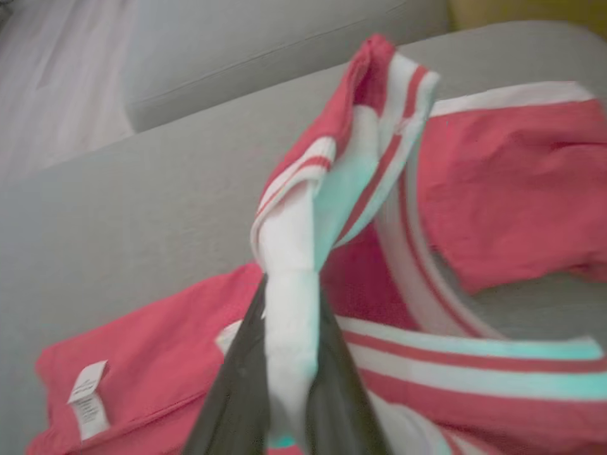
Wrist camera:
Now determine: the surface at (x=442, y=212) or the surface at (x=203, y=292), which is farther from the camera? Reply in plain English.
That's the surface at (x=203, y=292).

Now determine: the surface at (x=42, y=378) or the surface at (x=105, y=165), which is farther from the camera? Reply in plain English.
That's the surface at (x=105, y=165).

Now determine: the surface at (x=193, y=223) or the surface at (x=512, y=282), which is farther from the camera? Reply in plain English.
That's the surface at (x=193, y=223).

